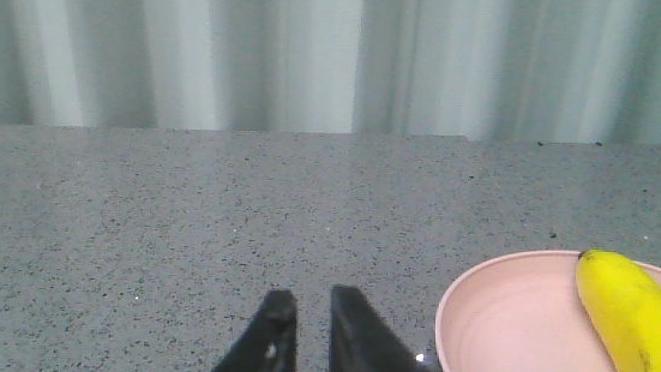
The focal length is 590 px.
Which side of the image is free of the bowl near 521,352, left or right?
left
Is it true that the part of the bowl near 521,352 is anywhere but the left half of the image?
yes
